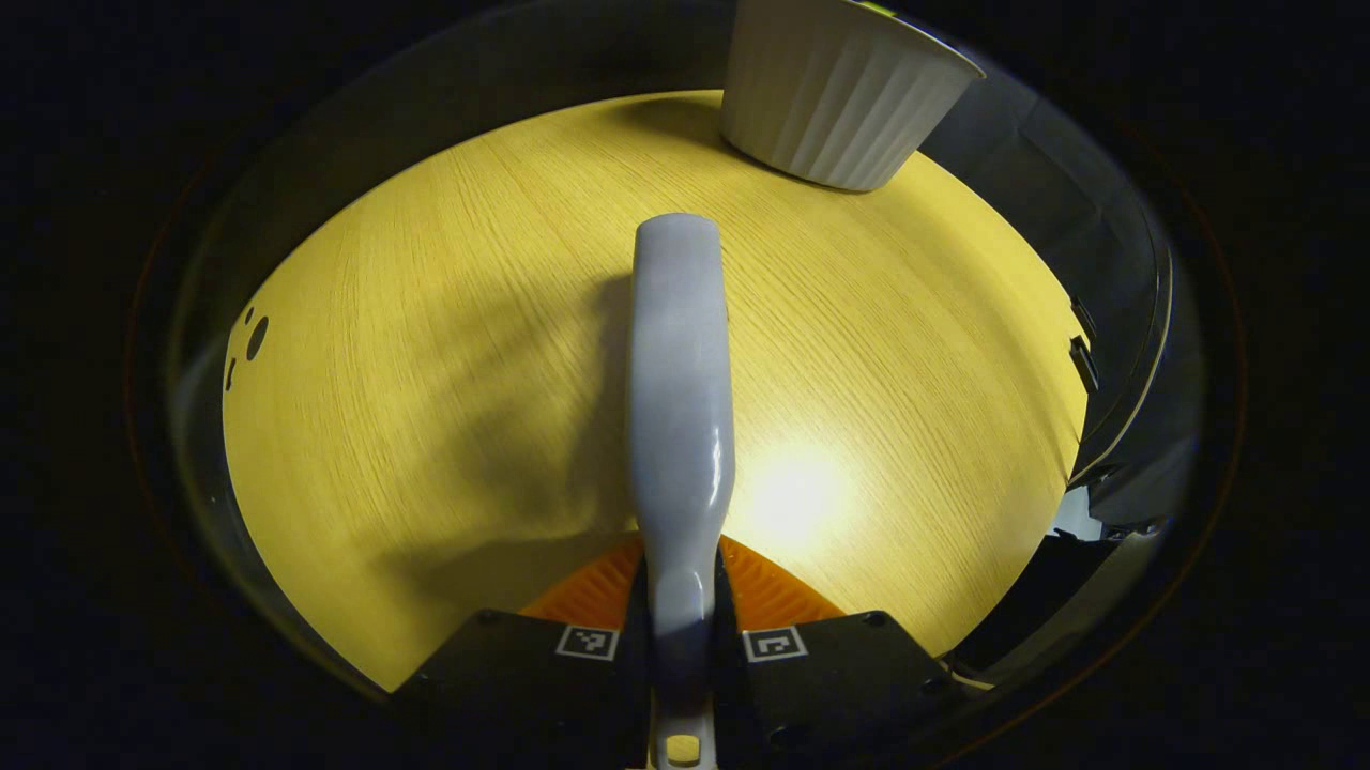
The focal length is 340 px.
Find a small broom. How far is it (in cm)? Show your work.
Position in the image: (680, 406)
Edge pixels: (635, 493), (731, 490)
Apparent span = √((731 − 635)² + (493 − 490)²) = 96 px
Real span ≈ 3.2 cm
Depth = focal length × real span ÷ apparent span = 340 × 3.2 ÷ 96 = 11.3 cm
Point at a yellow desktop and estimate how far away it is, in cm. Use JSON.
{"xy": [428, 320], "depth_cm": 17.6}
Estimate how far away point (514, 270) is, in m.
0.193
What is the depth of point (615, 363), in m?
0.183
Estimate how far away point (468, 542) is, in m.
0.143
